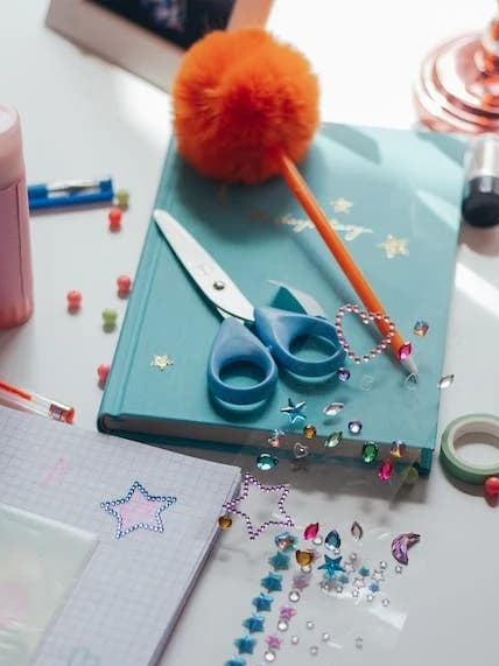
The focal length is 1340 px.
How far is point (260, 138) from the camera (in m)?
0.945
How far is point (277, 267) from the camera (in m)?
0.915
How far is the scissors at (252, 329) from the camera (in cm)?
86.6
